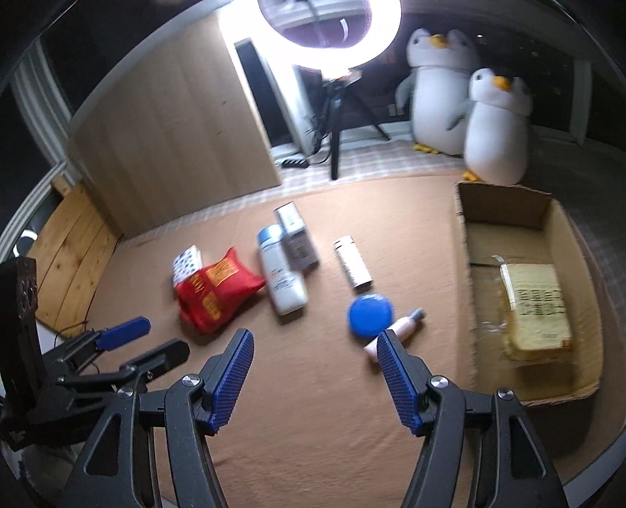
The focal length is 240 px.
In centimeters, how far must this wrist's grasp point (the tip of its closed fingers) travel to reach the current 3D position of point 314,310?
16.6

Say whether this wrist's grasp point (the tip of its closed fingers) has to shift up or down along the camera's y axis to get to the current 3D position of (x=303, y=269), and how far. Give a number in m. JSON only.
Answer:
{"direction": "up", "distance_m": 0.040}

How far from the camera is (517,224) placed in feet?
0.857

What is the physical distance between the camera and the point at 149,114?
0.336 m

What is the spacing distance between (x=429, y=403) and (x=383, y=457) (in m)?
0.176

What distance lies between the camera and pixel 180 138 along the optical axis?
392 millimetres

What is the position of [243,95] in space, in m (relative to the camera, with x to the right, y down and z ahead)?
(-0.128, -0.319, 0.341)

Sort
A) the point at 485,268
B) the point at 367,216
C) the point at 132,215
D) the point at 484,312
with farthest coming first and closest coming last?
the point at 132,215 → the point at 367,216 → the point at 485,268 → the point at 484,312

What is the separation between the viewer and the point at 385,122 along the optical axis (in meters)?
0.498

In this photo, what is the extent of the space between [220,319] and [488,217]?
0.395 meters

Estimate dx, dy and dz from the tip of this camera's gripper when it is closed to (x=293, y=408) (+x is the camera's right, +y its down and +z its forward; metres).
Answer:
(-0.024, 0.110, 0.101)

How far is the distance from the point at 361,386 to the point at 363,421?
3.7 centimetres

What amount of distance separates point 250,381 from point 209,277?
14.6 centimetres

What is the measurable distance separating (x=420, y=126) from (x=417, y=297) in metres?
0.355

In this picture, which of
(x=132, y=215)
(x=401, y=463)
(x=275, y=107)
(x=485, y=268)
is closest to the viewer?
(x=401, y=463)

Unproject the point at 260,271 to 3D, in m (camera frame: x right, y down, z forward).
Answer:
(-0.081, -0.001, 0.358)

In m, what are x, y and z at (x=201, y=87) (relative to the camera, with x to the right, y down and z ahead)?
(-0.212, -0.346, 0.319)

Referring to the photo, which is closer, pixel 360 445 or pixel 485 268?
pixel 360 445

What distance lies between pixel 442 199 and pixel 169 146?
21.24 inches

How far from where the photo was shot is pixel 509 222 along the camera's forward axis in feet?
0.870

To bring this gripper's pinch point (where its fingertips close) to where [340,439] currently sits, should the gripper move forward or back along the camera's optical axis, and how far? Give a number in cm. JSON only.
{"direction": "forward", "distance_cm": 7.0}

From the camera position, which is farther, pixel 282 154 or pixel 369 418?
pixel 282 154

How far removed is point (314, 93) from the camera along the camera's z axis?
1.387 ft

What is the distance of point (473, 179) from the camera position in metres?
0.334

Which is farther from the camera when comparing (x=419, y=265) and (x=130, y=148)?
(x=130, y=148)

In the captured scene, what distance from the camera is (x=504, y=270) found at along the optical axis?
20.7 centimetres

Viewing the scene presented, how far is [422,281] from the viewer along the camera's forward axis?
0.903 ft
